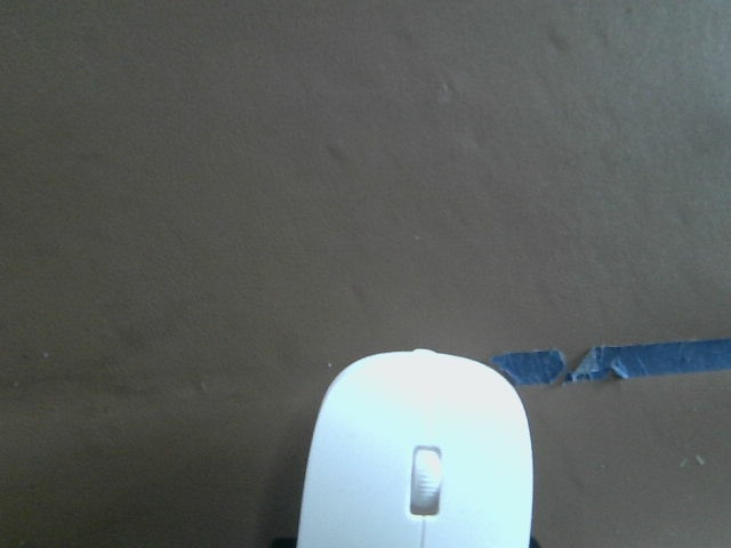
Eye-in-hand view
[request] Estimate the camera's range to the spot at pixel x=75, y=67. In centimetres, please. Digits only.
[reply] 13.3
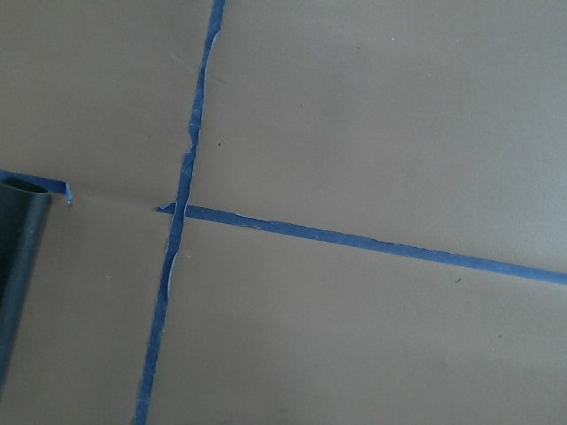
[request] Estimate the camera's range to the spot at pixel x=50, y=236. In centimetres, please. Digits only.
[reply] 32.4
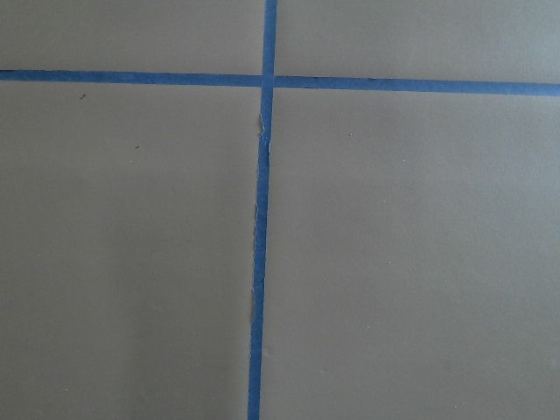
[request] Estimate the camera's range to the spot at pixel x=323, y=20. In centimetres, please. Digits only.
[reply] 34.5
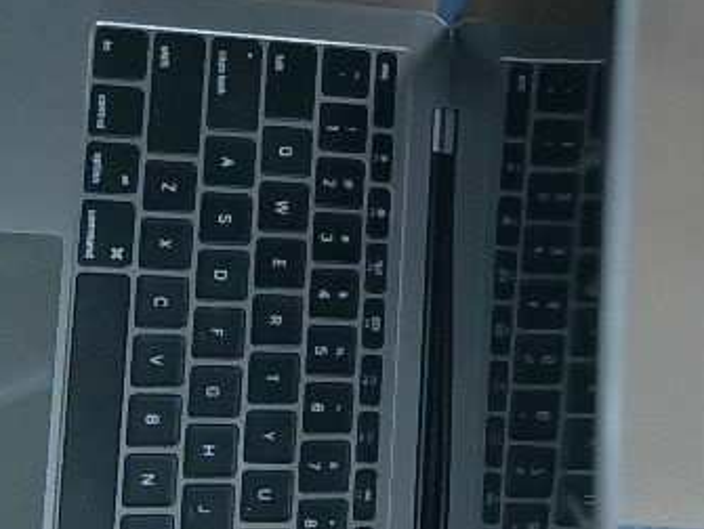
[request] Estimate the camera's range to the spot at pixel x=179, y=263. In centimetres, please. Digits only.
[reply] 33.5
